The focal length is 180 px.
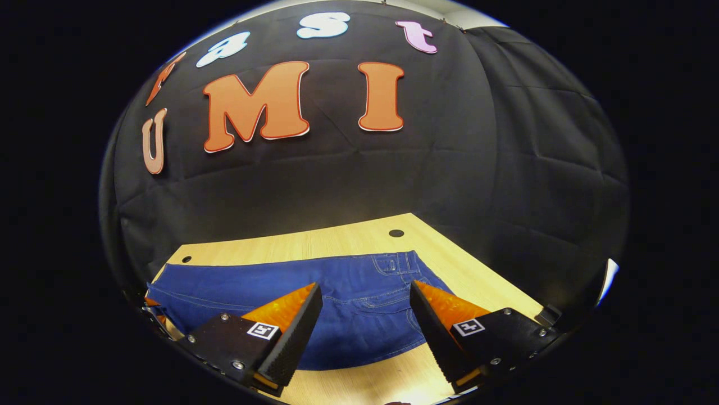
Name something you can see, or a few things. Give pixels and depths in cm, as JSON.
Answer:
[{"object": "jeans", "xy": [338, 316], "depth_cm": 26.6}, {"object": "waist", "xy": [402, 261], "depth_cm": 41.7}]

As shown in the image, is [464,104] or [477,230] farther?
[477,230]

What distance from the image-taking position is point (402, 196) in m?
0.635

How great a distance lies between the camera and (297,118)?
0.405 meters

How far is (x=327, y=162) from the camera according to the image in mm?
502

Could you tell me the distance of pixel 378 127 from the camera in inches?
19.21

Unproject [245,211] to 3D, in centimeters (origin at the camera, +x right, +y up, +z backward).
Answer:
(-37.1, -1.8, -49.8)

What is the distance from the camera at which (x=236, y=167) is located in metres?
0.427

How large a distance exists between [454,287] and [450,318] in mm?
300

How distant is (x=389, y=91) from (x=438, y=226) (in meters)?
0.620

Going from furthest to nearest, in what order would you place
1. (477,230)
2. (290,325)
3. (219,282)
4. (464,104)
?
(477,230) → (464,104) → (219,282) → (290,325)

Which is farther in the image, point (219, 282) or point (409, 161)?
point (409, 161)

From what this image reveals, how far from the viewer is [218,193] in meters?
0.443

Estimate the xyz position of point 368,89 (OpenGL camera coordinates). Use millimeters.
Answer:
(22, 388, -419)

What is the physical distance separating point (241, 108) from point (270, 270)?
1.616 feet

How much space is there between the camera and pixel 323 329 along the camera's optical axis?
0.773 feet

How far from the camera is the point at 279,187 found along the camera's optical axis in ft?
1.627

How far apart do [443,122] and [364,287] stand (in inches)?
25.31
